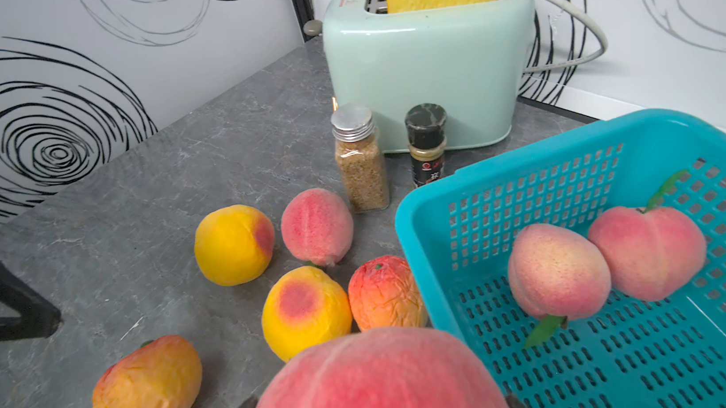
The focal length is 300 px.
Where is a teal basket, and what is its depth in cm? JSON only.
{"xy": [671, 387], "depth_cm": 22.6}
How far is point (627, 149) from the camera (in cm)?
26.4
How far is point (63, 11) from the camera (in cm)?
44.8
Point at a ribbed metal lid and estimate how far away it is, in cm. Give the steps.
Pixel: (352, 121)
Opposite edges: (332, 126), (372, 118)
Apparent size = sqrt((372 - 332)^2 + (126 - 118)^2) = 41 px
Actual size: about 3.9 cm
Depth = focal length * actual size / apparent size = 300 * 3.9 / 41 = 28.5 cm
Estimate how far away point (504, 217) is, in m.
0.271
